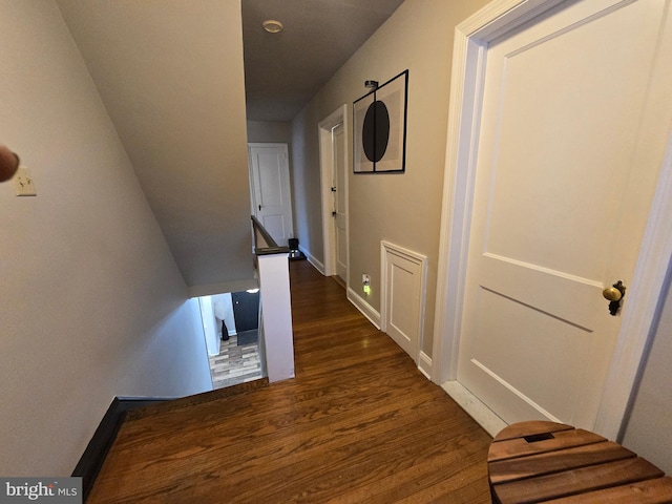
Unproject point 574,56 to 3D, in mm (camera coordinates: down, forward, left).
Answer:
(-732, 1011, -893)

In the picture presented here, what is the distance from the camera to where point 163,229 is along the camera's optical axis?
261cm

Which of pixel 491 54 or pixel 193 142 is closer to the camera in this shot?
pixel 491 54

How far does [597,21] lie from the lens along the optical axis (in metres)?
0.94

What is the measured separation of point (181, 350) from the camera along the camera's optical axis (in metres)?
3.02

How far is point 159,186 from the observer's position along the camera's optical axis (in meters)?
2.24

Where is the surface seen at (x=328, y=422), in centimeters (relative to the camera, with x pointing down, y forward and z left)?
(96, 152, 4)

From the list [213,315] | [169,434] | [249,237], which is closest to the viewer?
[169,434]

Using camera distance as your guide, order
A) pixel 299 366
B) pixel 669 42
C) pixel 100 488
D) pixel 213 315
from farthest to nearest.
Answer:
pixel 213 315
pixel 299 366
pixel 100 488
pixel 669 42

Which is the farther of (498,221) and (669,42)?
(498,221)

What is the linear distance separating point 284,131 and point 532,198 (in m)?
4.77

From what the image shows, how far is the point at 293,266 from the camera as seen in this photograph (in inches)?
181

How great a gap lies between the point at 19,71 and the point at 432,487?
246 centimetres

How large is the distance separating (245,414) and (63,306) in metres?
1.06

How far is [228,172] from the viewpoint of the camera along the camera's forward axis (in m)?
2.37

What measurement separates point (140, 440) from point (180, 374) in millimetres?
1586

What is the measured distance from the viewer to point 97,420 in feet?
4.39

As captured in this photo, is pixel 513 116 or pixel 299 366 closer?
pixel 513 116

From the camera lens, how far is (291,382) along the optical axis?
1852 millimetres

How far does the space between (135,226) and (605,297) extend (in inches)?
107

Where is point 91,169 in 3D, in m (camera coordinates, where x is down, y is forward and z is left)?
(-0.47, 1.55, 1.40)

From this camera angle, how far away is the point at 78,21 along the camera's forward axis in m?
1.40

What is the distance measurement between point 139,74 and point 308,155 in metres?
2.68
